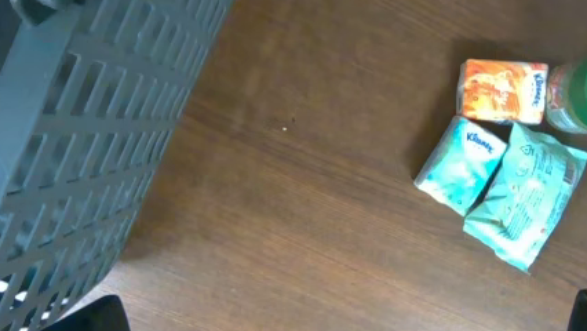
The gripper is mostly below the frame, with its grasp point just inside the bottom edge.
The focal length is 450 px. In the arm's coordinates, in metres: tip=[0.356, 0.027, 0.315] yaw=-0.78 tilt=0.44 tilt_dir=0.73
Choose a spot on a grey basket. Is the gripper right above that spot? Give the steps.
Grey basket: pixel (37, 211)
Going straight down, the gripper lands at: (341, 191)
Error right in the image ~ -0.147 m
Error up in the image ~ 0.005 m, after correcting for the viewing angle (in raw pixels, the point is below the landing spot)
Image right, in the arm's axes = (cos(yaw), sin(yaw)) = (cos(-0.78), sin(-0.78)) = (0.711, -0.703)
Image up, in the arm's axes = (-sin(yaw), cos(yaw)) = (0.703, 0.711)
Move = error right * image right + error up * image up = -0.147 * (0.711, -0.703) + 0.005 * (0.703, 0.711) = (-0.101, 0.107) m
New position = tip + move = (0.356, 0.027) + (-0.101, 0.107) = (0.255, 0.134) m
Distance to move = sqrt((-0.101)**2 + 0.107**2) = 0.147 m
Lined up (within 0.02 m)? 0.147 >= 0.02, so no
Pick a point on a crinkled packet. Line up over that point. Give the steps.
Crinkled packet: pixel (511, 221)
Going straight down, the gripper lands at: (341, 191)
Error right in the image ~ 0.146 m
Error up in the image ~ -0.021 m
Image right, in the arm's axes = (cos(yaw), sin(yaw)) = (cos(-0.78), sin(-0.78)) = (0.711, -0.703)
Image up, in the arm's axes = (-sin(yaw), cos(yaw)) = (0.703, 0.711)
Move = error right * image right + error up * image up = 0.146 * (0.711, -0.703) + (-0.021) * (0.703, 0.711) = (0.089, -0.118) m
New position = tip + move = (0.356, 0.027) + (0.089, -0.118) = (0.445, -0.091) m
Distance to move = sqrt(0.089**2 + (-0.118)**2) = 0.148 m
Already lined up (within 0.02 m)? 0.148 >= 0.02, so no
